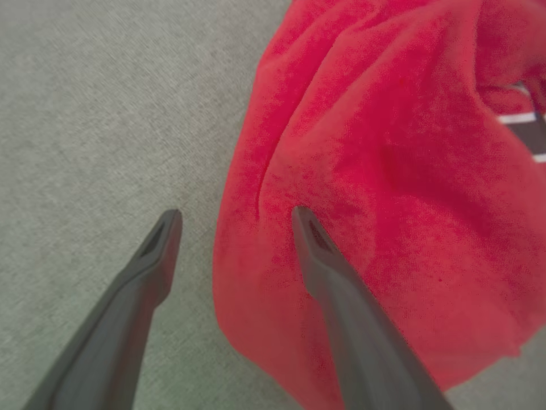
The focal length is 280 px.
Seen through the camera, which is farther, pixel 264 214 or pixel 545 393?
pixel 545 393

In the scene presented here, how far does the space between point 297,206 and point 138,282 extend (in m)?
0.061

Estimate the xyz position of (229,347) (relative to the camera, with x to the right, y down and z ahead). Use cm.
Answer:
(-1.9, 6.2, 12.2)

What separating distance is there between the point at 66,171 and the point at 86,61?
68 millimetres

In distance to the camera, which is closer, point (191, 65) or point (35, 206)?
point (35, 206)

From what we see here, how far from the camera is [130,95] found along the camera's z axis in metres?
0.142

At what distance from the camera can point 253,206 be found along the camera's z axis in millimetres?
120

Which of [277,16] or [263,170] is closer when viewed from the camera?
[263,170]

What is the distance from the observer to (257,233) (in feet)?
0.383

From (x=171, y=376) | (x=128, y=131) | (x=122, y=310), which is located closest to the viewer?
(x=122, y=310)

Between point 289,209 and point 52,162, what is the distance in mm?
119

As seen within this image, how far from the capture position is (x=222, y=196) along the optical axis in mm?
124

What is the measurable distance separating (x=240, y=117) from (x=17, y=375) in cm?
15.4

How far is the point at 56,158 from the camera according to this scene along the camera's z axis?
12.8 cm

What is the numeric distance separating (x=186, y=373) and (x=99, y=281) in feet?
0.181

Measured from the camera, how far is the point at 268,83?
0.122 m

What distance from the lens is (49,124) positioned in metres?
0.132

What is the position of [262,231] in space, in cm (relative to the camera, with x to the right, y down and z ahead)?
(-0.5, 1.1, 11.5)

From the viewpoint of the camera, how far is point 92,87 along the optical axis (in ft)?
0.462

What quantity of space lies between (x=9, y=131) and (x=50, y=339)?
0.106 metres

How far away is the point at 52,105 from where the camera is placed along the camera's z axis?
135 millimetres

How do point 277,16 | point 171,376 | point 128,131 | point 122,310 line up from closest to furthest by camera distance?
point 122,310 < point 171,376 < point 128,131 < point 277,16

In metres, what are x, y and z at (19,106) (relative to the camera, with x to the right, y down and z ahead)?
(-0.136, -0.053, 0.133)
